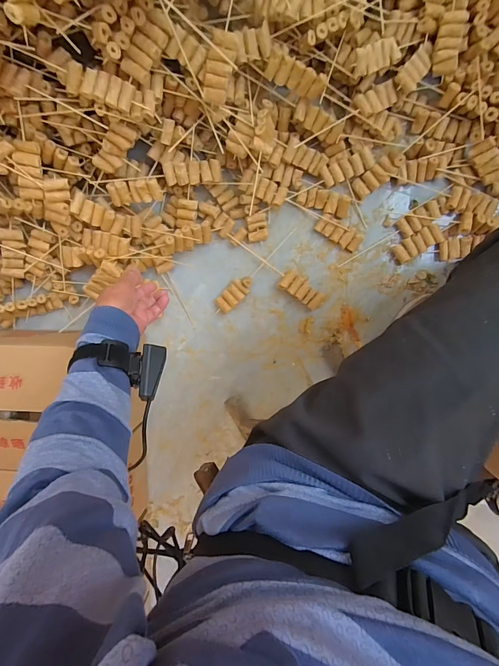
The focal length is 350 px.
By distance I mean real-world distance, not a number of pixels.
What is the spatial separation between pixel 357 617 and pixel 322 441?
0.448ft

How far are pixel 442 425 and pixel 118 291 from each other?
0.407m

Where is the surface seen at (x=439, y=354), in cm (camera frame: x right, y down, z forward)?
(16.2, 1.8, 30.4)

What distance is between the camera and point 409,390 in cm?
30.7

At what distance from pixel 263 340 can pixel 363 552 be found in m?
0.506

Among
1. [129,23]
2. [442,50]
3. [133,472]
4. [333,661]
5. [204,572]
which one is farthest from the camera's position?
[133,472]

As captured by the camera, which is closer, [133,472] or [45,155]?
[45,155]

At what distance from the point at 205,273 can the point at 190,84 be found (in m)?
0.320

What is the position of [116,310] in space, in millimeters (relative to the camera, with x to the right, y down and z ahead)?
(-173, -29, 461)

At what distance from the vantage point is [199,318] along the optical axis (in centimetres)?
75.3

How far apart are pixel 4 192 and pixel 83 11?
12.53 inches

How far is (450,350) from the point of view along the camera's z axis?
0.300 m

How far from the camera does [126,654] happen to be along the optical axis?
5.79 inches

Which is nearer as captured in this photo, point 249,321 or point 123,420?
point 123,420

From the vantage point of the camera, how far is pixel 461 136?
0.637 m

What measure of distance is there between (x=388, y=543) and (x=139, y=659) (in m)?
0.195

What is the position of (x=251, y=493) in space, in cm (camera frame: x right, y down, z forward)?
(0.2, 16.1, 35.6)

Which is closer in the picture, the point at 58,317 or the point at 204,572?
the point at 204,572

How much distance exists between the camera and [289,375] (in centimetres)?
73.6

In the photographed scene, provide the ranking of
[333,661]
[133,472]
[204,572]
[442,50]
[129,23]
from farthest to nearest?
1. [133,472]
2. [442,50]
3. [129,23]
4. [204,572]
5. [333,661]

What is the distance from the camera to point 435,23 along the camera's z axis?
570 millimetres

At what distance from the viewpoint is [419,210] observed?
66.8 centimetres

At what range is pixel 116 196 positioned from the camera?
0.634 m
